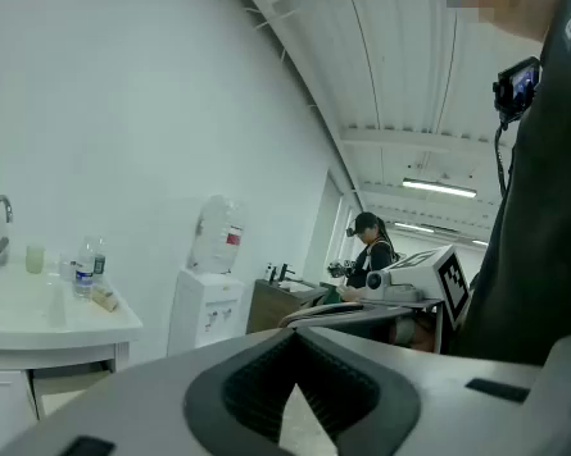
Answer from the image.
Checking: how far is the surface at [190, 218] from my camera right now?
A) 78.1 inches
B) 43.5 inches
B)
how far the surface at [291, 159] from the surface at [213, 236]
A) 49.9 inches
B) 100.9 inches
A)
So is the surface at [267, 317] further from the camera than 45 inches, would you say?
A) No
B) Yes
B)
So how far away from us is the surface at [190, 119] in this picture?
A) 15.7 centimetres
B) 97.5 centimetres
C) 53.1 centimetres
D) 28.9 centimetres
B)
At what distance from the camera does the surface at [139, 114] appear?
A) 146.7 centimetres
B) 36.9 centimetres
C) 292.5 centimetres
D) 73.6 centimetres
D)
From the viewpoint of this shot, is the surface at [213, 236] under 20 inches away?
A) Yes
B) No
B)
